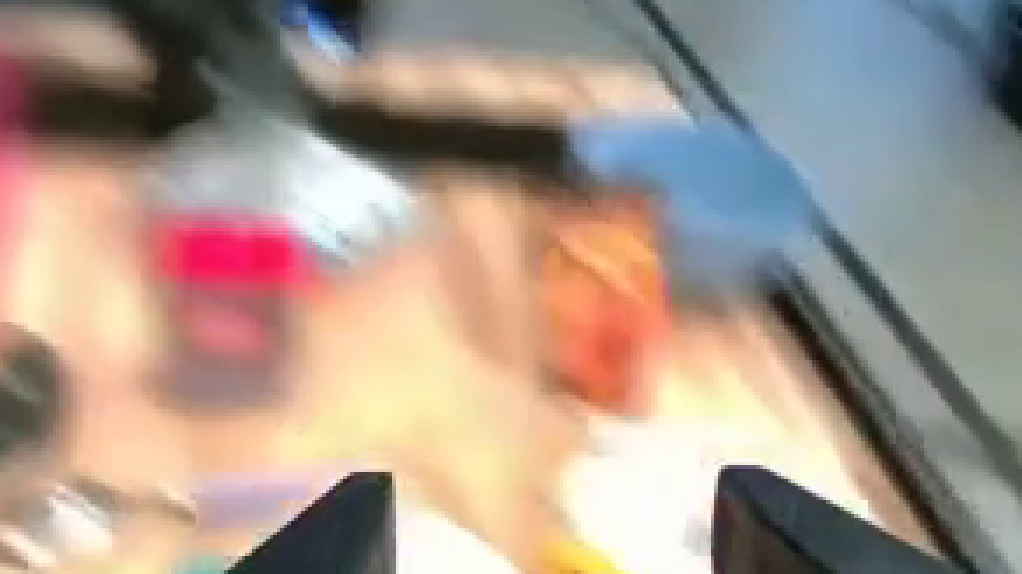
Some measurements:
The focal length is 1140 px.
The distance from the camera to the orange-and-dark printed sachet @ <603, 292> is twenty-two inches.
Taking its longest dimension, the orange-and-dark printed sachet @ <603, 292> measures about four inches.
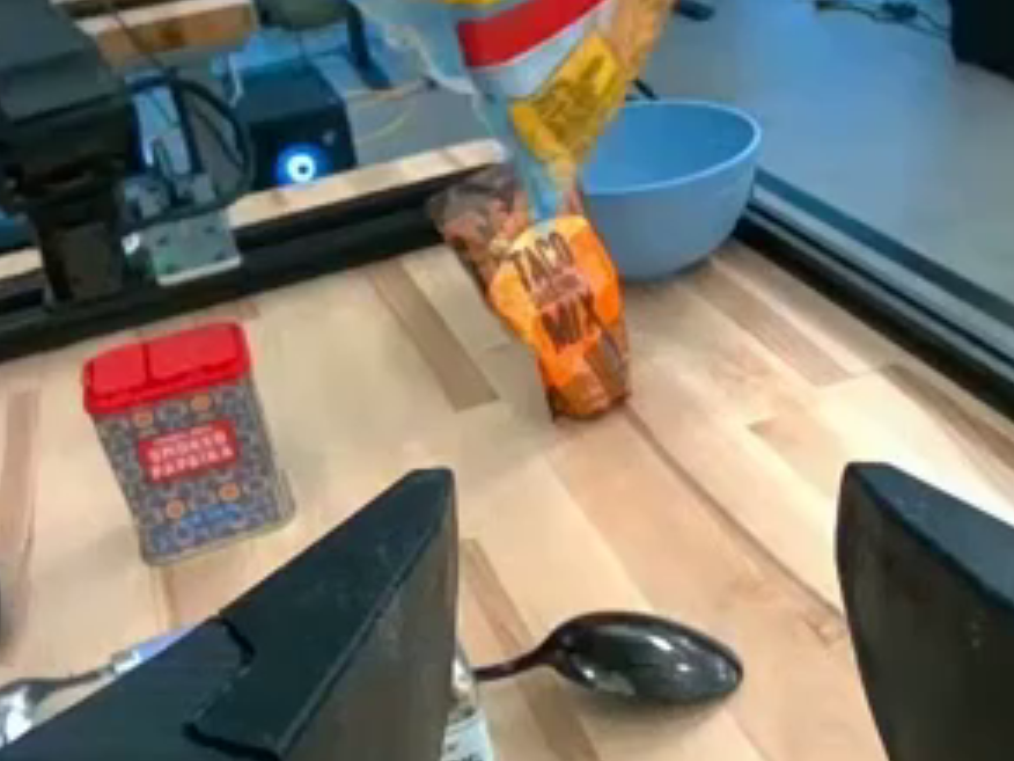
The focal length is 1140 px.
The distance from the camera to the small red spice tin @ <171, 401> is eighteen inches.
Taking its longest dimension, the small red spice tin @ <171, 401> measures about three inches.
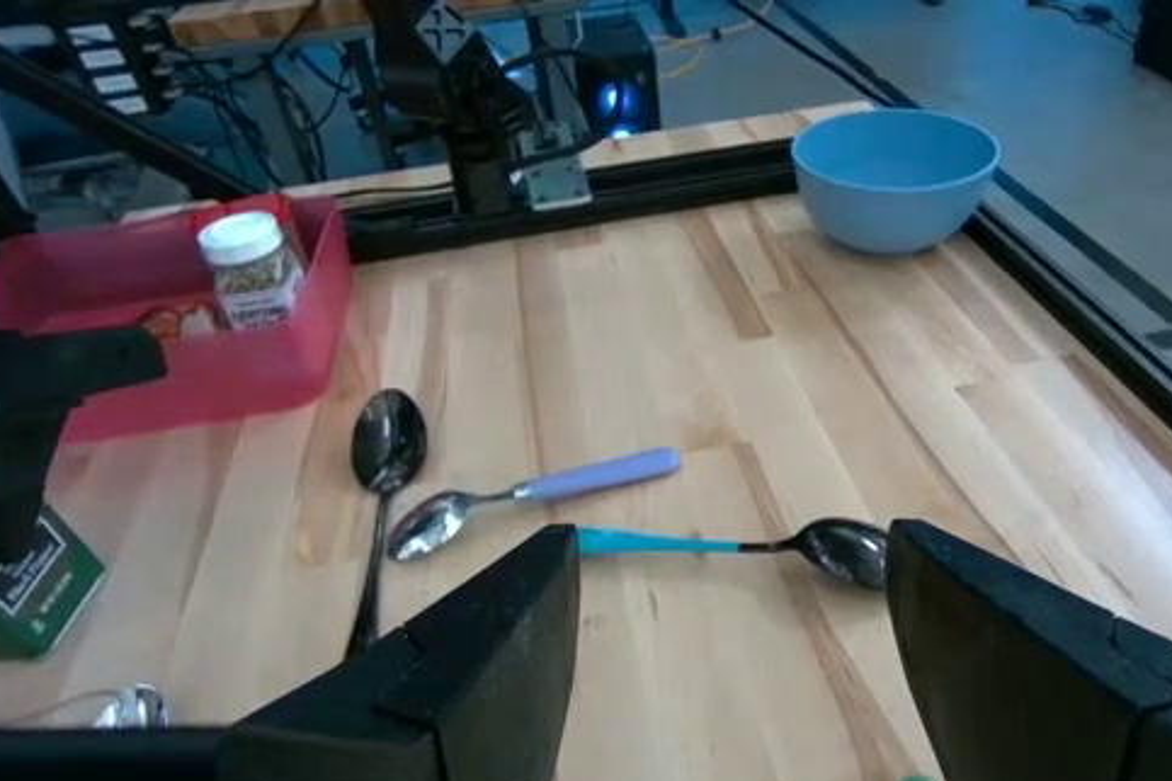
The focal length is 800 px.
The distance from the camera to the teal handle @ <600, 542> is sixteen inches.
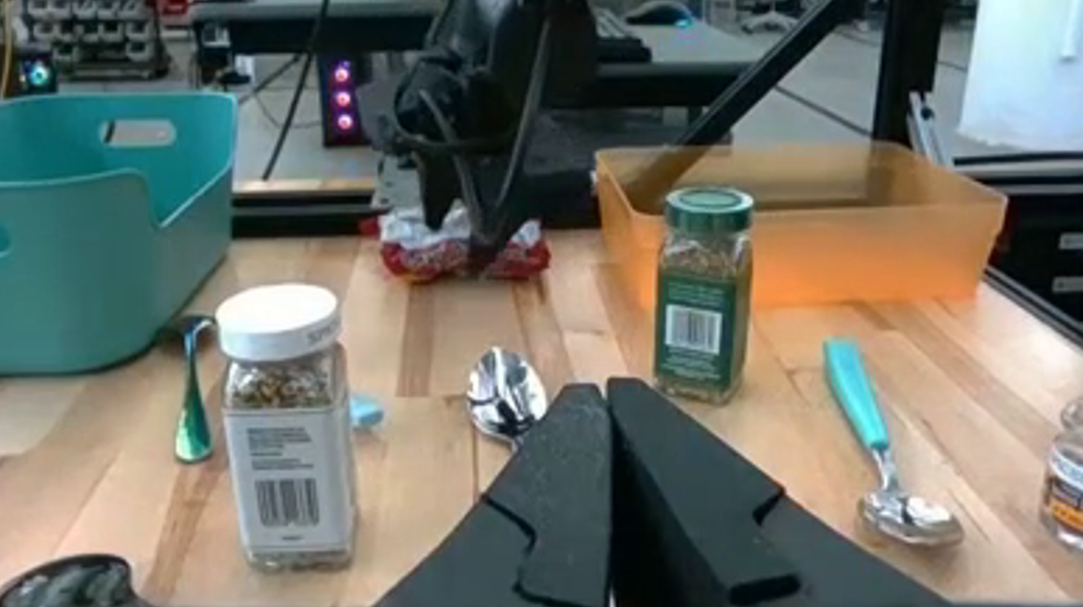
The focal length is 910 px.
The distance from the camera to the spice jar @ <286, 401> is thirteen inches.
